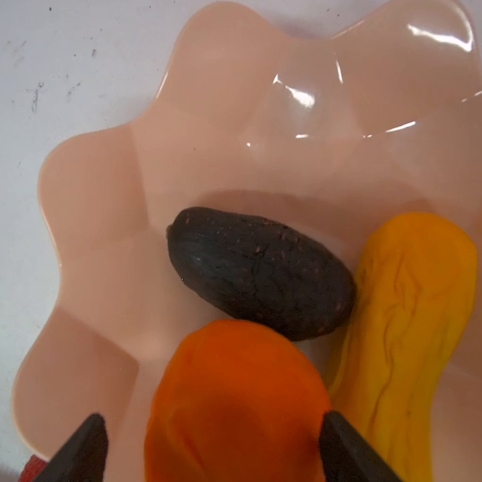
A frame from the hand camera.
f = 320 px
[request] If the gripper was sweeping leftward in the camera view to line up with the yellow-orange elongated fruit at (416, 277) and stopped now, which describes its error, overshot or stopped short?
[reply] overshot
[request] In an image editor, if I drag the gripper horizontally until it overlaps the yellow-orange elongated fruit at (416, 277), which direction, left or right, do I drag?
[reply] right
